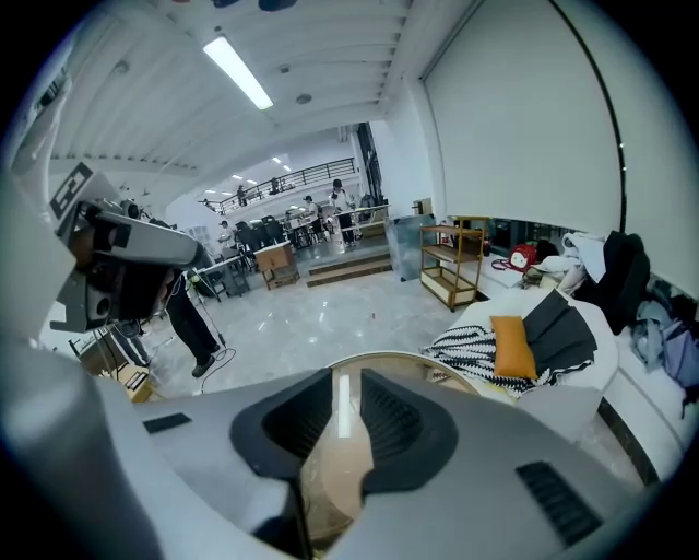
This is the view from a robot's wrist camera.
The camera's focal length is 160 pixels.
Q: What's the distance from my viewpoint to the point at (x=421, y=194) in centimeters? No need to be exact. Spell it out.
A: one hundred ninety-two centimetres
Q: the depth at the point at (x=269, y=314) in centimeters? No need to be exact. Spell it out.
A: two hundred one centimetres
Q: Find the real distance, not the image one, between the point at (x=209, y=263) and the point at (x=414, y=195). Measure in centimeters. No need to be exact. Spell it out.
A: four hundred forty-one centimetres
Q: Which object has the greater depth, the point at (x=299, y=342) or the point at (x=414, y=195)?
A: the point at (x=414, y=195)
